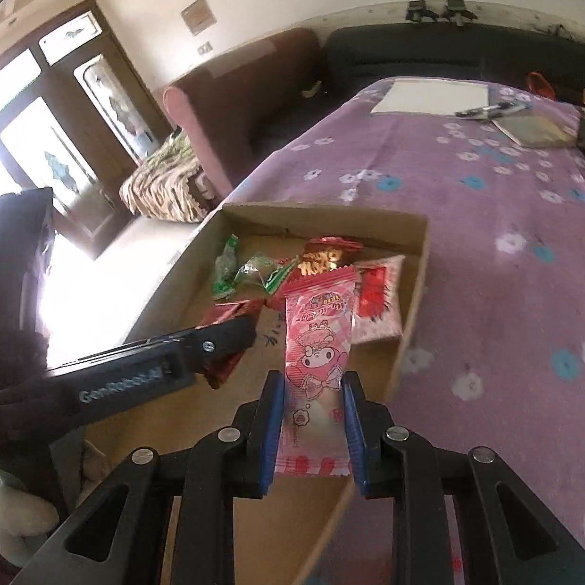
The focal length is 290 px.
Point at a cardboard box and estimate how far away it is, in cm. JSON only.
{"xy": [282, 533], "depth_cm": 12.0}
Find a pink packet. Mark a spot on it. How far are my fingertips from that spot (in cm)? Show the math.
Where the fingertips would meet: at (310, 382), depth: about 12.9 cm
Pink packet: at (319, 301), depth: about 13.6 cm
Ahead = object depth - fingertip depth = 13.6 - 12.9 = 0.7 cm
Right of the fingertips: about 0.4 cm
Down from the fingertips: about -3.7 cm
Straight-line distance = sqrt(ahead^2 + right^2 + down^2) = sqrt(0.7^2 + 0.4^2 + (-3.7)^2) = 3.8 cm
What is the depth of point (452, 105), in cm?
33.9
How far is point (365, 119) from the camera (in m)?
0.374
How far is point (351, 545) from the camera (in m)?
0.112
